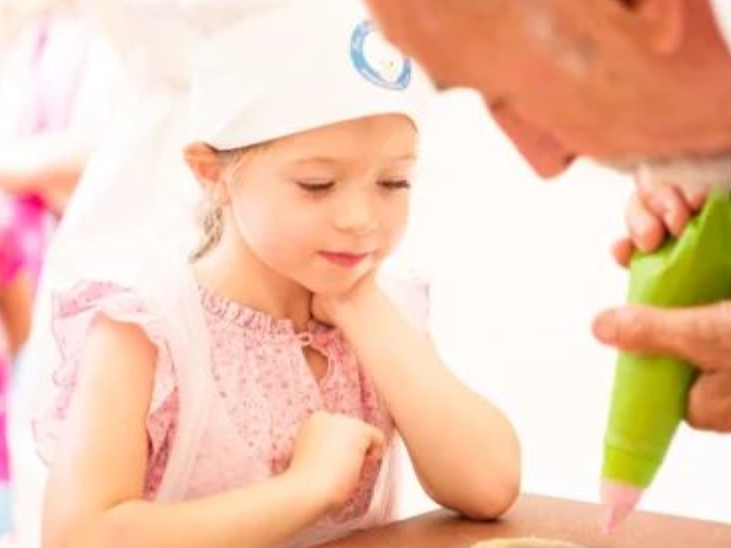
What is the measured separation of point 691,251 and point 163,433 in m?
0.67

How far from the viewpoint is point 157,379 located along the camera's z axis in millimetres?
1378

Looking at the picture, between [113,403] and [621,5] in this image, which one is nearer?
[621,5]

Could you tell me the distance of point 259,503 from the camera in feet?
4.21

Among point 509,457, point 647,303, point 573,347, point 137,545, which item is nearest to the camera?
point 647,303

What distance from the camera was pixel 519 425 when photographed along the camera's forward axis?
7.59ft

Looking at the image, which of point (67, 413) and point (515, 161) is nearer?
point (67, 413)

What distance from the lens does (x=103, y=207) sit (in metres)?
1.74

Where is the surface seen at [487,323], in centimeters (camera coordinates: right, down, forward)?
(23, 9, 233)

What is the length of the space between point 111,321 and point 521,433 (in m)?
1.11

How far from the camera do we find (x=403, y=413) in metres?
1.51

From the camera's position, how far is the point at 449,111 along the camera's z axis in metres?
2.34

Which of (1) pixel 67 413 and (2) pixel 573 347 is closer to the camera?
(1) pixel 67 413

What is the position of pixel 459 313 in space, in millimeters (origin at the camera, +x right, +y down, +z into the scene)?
(175, 72, 2351)

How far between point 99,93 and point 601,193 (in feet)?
3.15

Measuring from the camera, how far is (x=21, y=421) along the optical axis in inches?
85.3

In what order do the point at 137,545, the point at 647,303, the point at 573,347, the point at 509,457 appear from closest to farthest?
the point at 647,303 → the point at 137,545 → the point at 509,457 → the point at 573,347

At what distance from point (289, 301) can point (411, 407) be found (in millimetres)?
199

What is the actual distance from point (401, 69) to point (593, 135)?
760 mm

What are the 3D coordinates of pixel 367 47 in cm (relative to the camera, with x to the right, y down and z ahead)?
(0, -26, 144)

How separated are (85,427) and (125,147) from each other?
21.1 inches

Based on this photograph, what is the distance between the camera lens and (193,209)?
1.70 m

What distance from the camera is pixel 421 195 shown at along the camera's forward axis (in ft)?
7.69
